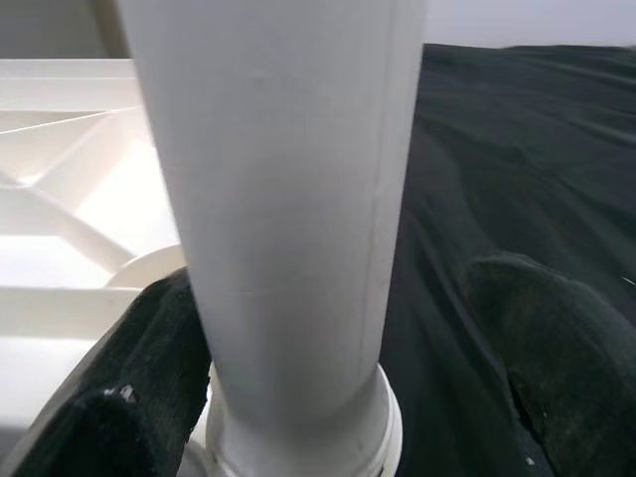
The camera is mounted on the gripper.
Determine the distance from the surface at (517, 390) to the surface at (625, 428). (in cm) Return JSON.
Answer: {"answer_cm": 2.1}
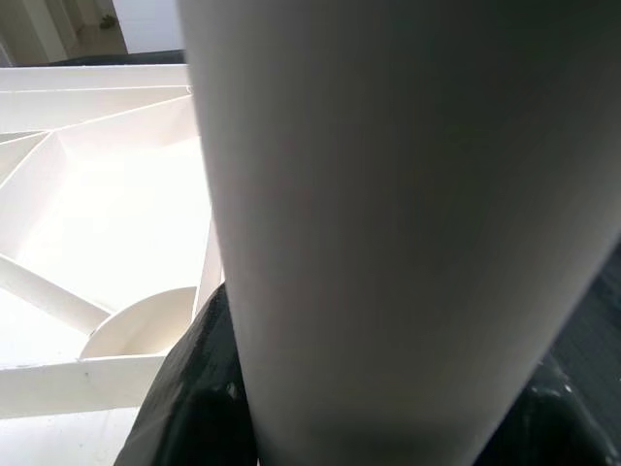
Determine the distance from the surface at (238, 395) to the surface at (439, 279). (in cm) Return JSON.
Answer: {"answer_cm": 3.5}
